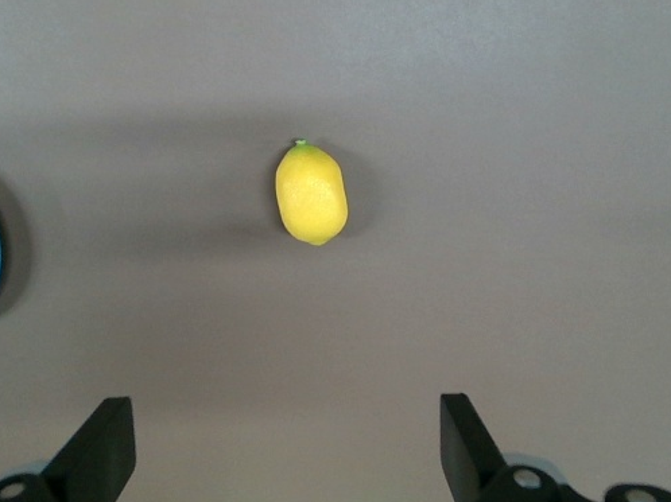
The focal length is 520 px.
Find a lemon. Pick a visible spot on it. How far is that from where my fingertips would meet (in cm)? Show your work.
Where the fingertips would meet: at (288, 401), depth ≈ 16.4 cm
Lemon: at (309, 182), depth ≈ 43.3 cm
Forward = object depth − fingertip depth = 43.3 − 16.4 = 26.9 cm
Right of the fingertips ≈ 0.0 cm
Down from the fingertips ≈ -8.4 cm
Straight-line distance = √(forward² + right² + down²) = √(26.9² + 0.0² + (-8.4)²) = 28.2 cm
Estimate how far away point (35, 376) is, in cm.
55.4
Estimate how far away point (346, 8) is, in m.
0.442
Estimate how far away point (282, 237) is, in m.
0.502
